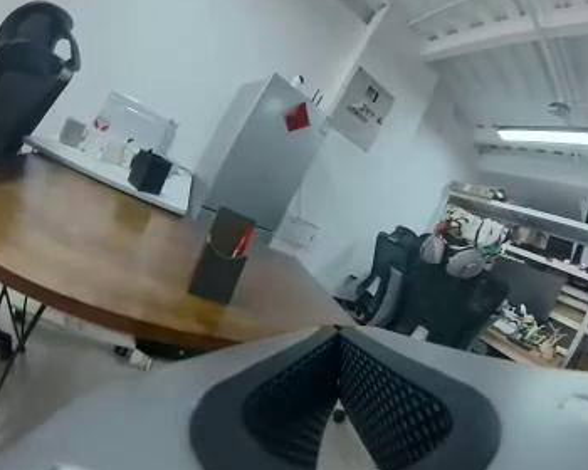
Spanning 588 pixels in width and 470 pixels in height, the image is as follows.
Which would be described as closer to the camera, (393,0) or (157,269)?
(157,269)

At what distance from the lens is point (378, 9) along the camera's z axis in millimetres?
1799

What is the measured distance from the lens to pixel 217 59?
1600mm

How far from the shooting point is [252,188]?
4.870 feet

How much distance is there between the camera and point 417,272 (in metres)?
1.153

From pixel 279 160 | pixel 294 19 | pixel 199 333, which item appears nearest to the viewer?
pixel 199 333

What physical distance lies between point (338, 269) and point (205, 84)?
6.491 ft

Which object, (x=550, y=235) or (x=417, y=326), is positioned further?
(x=550, y=235)

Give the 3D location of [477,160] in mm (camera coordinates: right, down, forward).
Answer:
(2691, -1069, 3007)

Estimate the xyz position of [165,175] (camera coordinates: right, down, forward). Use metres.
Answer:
(-0.437, -0.191, 0.814)

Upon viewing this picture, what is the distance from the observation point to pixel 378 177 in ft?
7.446

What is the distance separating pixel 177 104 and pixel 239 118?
627 mm

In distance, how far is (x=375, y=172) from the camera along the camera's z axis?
2234 mm

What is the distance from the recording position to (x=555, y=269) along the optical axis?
63.27 inches

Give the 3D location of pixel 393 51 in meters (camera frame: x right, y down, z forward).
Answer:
(0.872, -1.693, 1.837)

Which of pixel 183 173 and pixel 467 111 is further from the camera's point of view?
pixel 467 111

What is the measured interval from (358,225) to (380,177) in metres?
0.521

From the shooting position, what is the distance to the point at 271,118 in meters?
1.353

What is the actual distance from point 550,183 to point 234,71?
3.765 metres

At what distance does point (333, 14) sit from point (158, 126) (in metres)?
1.869

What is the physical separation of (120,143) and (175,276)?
74.2 centimetres

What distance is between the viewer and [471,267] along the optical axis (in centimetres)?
85.1

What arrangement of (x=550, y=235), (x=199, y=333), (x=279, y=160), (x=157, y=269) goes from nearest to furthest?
(x=199, y=333) < (x=157, y=269) < (x=279, y=160) < (x=550, y=235)
